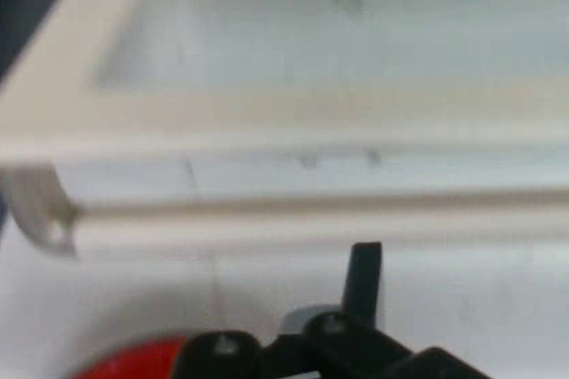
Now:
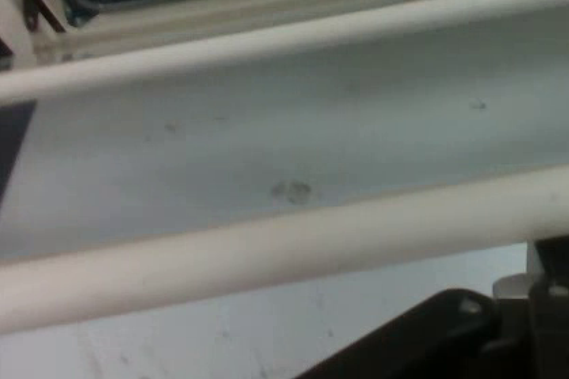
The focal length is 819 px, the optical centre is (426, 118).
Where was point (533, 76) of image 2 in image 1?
out of view
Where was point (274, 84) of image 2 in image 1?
out of view
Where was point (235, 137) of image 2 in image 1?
out of view
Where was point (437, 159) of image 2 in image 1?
out of view
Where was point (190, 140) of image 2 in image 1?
out of view
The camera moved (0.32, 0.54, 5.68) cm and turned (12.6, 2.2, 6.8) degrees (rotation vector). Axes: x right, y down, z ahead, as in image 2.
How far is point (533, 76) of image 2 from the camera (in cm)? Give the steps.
Match in image 1: out of view, so can't triangulate
Depth by eye ≈ 44.3 cm
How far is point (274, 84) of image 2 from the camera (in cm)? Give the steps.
Match in image 1: out of view, so can't triangulate
Depth by eye ≈ 46.1 cm
